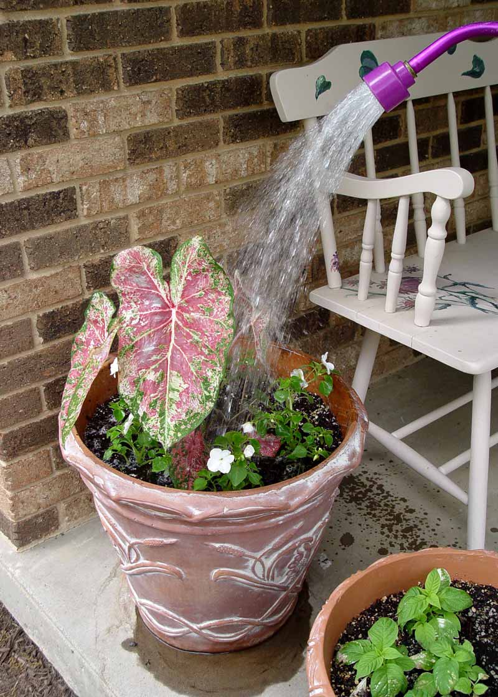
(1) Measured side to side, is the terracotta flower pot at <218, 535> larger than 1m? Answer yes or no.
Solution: No.
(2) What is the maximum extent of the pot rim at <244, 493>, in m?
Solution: Approximately 0.41m.
